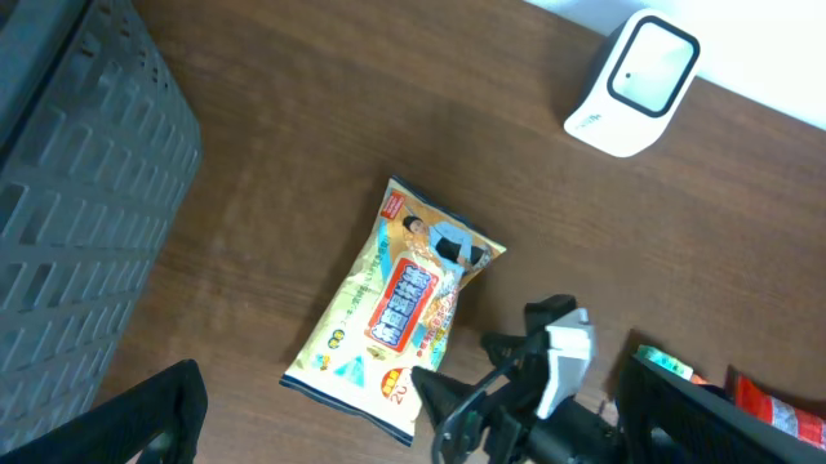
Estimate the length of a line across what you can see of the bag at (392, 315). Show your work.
True span ≈ 21.3 cm
Edge pixels: (346, 411), (443, 210)
Span in pixels = √((443 − 346)² + (411 − 210)²) = 223 px
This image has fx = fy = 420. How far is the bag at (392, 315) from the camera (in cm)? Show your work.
Depth = focal length × true span / span in pixels = 420 × 21.3 / 223 = 40.1 cm
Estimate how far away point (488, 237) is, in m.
0.430
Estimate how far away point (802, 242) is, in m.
0.528
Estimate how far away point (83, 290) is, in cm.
27.3
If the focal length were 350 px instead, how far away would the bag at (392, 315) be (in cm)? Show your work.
Depth = focal length × true span / span in pixels = 350 × 21.3 / 223 = 33.4 cm
